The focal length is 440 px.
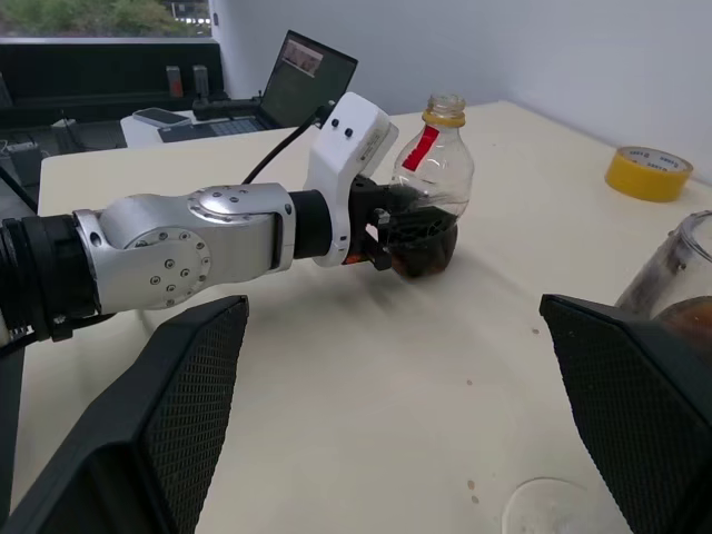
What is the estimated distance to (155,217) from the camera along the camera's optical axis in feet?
0.807

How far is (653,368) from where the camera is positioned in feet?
0.216

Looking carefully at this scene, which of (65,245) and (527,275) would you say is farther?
(527,275)

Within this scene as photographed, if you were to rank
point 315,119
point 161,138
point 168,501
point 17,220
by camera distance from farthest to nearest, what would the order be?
point 161,138
point 315,119
point 17,220
point 168,501

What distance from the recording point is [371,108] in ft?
0.917

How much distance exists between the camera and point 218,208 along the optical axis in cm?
26.8

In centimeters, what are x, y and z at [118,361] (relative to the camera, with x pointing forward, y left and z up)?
(30.0, 15.8, -6.6)

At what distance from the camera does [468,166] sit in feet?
1.165

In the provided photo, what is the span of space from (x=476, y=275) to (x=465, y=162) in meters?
0.109

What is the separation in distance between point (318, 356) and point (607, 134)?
2.201 ft

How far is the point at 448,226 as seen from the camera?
14.50 inches

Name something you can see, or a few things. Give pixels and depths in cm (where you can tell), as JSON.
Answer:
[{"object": "small clear plastic bottle", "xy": [435, 179]}, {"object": "little dark reddish-brown drink", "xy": [426, 246], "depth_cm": 36.4}]

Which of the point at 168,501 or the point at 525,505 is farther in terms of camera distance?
the point at 525,505

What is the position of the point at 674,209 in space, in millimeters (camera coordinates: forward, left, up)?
(546, -405, 69)

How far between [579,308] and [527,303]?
313 mm

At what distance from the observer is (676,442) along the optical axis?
0.061 m

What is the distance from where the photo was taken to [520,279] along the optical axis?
0.406 m
